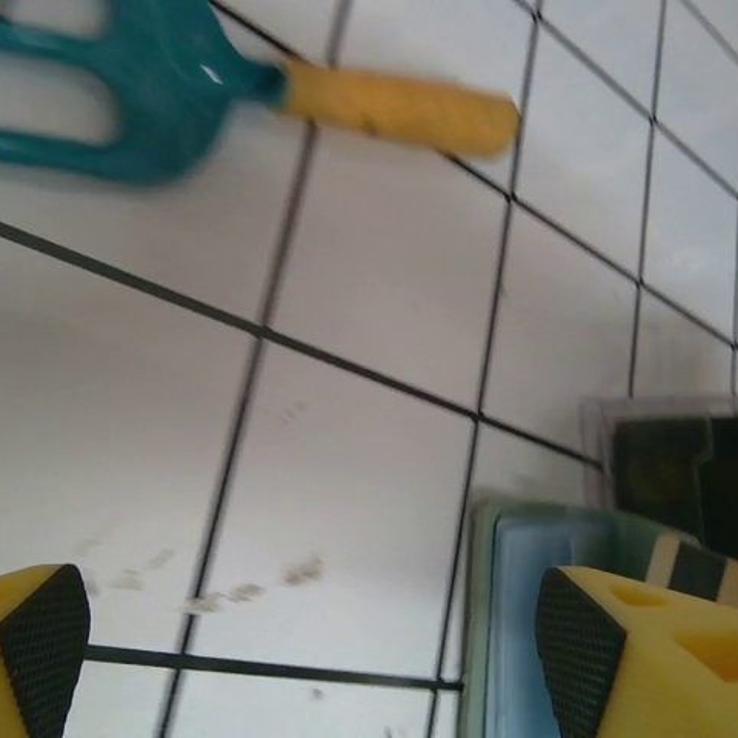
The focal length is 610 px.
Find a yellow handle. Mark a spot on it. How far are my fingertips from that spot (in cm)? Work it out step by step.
Where the fingertips would meet: pixel (312, 593), depth ≈ 9.4 cm
Yellow handle: pixel (398, 105), depth ≈ 20.9 cm
Ahead = object depth − fingertip depth = 20.9 − 9.4 = 11.5 cm
Right of the fingertips ≈ 3.2 cm
Down from the fingertips ≈ -12.6 cm
Straight-line distance = √(ahead² + right² + down²) = √(11.5² + 3.2² + (-12.6)²) = 17.4 cm
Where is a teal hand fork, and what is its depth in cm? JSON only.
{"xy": [171, 108], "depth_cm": 17.7}
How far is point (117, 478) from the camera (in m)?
0.167
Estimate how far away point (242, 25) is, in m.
0.203
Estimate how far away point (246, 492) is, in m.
0.187
